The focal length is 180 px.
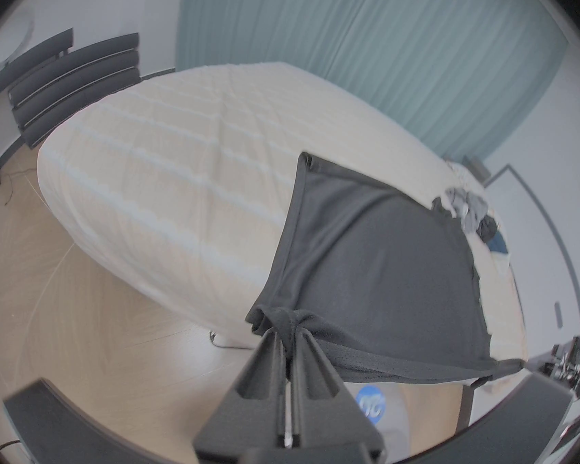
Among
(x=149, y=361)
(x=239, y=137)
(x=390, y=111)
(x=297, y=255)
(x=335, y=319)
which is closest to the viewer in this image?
(x=335, y=319)

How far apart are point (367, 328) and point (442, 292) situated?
0.196 meters

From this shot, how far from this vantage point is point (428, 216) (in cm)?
35.8

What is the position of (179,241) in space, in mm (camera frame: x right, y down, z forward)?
(-116, 9, 167)

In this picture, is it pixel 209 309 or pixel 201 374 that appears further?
pixel 201 374

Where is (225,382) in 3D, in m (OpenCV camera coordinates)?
(-0.191, 0.445, 0.401)

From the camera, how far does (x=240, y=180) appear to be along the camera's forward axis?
0.232m

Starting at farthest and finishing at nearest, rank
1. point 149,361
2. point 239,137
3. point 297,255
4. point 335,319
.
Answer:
point 149,361 → point 239,137 → point 297,255 → point 335,319

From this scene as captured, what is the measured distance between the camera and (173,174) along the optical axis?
19.8 centimetres

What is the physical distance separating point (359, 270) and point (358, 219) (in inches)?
3.18

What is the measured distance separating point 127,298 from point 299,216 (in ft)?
1.959

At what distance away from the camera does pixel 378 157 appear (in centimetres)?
46.3

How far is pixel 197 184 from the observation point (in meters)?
0.203

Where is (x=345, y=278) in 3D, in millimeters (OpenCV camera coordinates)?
(63, 53, 193)

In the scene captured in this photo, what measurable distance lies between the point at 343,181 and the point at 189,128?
284 millimetres

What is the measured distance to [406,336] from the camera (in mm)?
178

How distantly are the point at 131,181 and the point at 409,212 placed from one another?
474 millimetres

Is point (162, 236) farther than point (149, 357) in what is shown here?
No

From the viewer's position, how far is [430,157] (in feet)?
2.928

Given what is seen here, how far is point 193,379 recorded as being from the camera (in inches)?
14.57

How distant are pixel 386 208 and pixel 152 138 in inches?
16.11

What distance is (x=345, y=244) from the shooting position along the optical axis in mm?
220

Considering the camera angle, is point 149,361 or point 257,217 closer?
point 257,217
